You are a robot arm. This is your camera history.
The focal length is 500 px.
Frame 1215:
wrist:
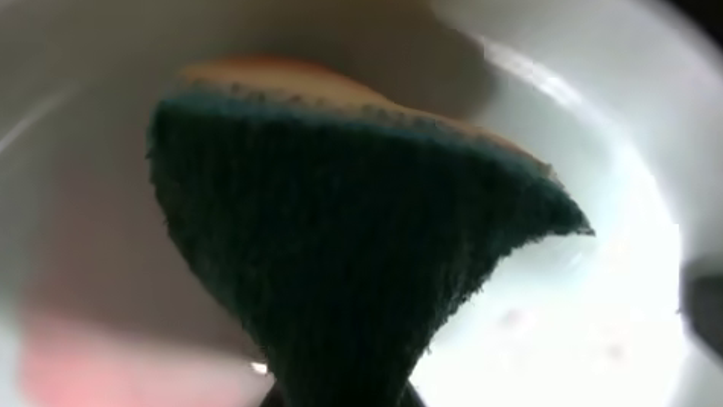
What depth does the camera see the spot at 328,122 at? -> Depth: 2.4 inches.
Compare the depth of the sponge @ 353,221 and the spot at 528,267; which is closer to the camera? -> The sponge @ 353,221 is closer.
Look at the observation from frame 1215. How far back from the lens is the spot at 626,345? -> Its depth is about 4.5 inches.
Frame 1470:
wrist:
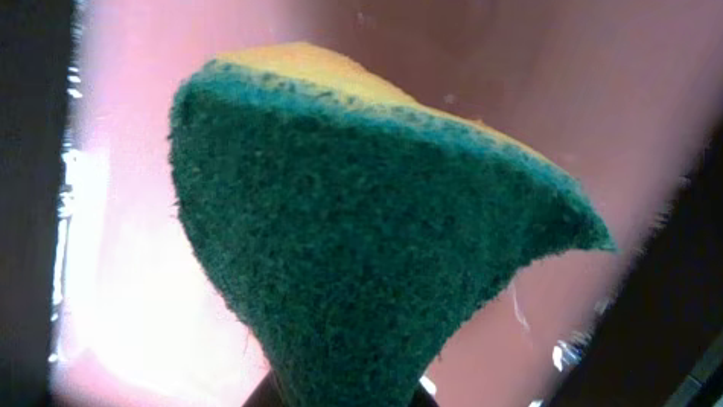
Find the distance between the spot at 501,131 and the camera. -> It's roughly 5.5 inches from the lens.
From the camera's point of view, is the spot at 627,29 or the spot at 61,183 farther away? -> Farther: the spot at 61,183
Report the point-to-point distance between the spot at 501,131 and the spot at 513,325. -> It's about 2.5 inches.
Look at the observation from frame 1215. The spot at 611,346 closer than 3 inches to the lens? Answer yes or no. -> No
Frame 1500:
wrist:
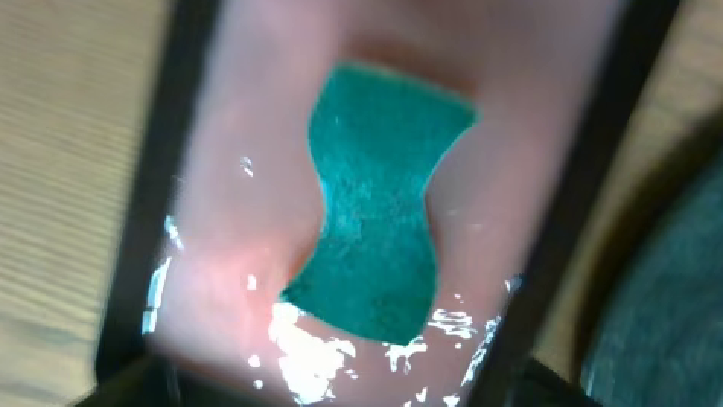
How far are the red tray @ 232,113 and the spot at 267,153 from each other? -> Approximately 1.0 inches.
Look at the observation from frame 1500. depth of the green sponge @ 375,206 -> The camera is 8.5 inches from the green sponge @ 375,206.
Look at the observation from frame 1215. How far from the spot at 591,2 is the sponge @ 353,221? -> ~2.3 inches
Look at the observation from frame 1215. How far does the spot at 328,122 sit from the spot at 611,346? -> The distance is about 3.5 inches.
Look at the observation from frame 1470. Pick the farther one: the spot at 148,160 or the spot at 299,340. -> The spot at 148,160, it's more distant.
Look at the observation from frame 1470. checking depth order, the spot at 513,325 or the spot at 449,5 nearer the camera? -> The spot at 449,5 is the nearer one.
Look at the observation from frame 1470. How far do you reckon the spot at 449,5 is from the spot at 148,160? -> I'd say 3.9 inches.
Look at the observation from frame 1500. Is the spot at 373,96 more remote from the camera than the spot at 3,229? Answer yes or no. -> No
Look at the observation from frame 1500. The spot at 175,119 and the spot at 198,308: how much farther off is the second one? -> Estimated 1.3 inches.
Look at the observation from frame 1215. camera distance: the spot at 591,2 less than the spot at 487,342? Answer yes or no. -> Yes
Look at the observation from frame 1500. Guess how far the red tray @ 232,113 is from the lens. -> Roughly 9.4 inches.
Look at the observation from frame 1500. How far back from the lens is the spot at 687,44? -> Depth: 8.8 inches.
